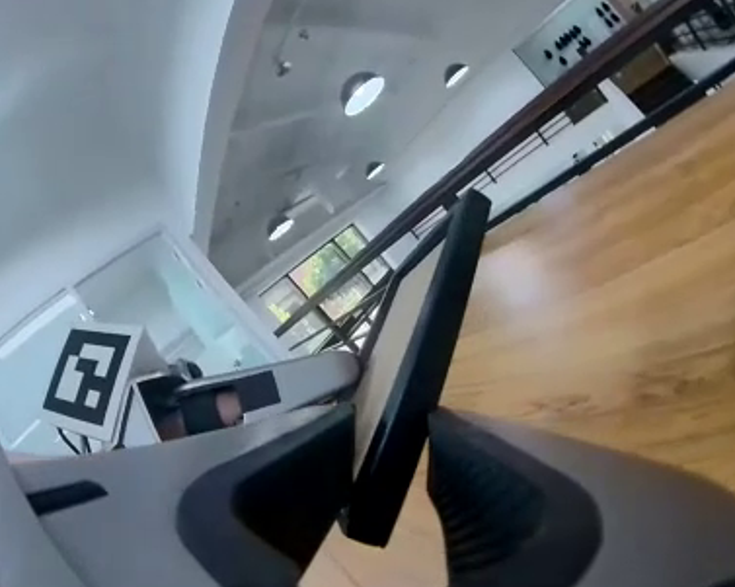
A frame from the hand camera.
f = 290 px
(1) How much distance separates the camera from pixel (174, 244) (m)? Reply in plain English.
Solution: From the viewpoint of this photo, pixel (174, 244) is 2.34 meters away.
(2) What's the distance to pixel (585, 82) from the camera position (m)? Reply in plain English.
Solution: The distance between the lens and pixel (585, 82) is 0.52 meters.
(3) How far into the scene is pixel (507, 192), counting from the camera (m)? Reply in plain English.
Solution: Along the camera's viewing axis, pixel (507, 192) is 5.33 meters out.
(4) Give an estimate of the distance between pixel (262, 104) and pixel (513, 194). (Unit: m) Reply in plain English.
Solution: Between pixel (262, 104) and pixel (513, 194), the distance is 4.79 meters.
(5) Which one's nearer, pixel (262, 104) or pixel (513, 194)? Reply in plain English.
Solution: Comparing how far pixel (262, 104) and pixel (513, 194) are from the camera, the nearer is pixel (262, 104).
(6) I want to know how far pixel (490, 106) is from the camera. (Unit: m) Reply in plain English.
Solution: Pixel (490, 106) has a depth from the camera of 4.81 meters.
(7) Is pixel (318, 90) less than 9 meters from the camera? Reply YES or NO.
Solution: YES.
